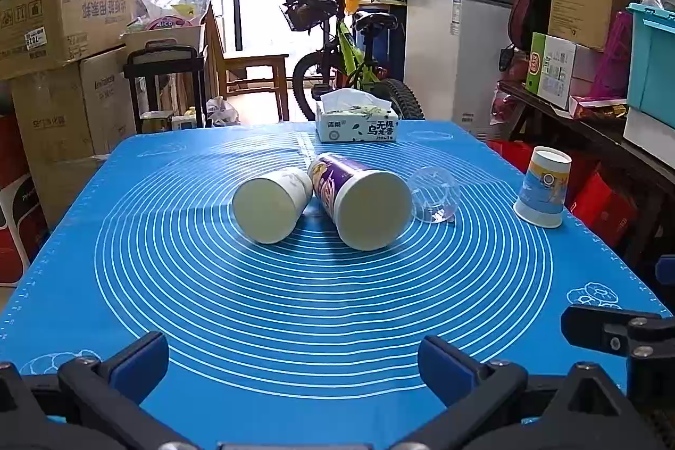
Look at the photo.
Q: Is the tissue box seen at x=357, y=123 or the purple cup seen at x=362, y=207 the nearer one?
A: the purple cup
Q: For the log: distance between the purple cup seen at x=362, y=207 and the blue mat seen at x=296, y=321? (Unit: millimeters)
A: Estimated: 127 mm.
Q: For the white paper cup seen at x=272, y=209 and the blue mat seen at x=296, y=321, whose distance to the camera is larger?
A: The white paper cup sits farther back.
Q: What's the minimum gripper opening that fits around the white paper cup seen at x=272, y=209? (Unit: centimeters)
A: Around 8.4 cm, I'd say.
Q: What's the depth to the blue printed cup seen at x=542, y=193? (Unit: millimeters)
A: Maybe 413 mm.
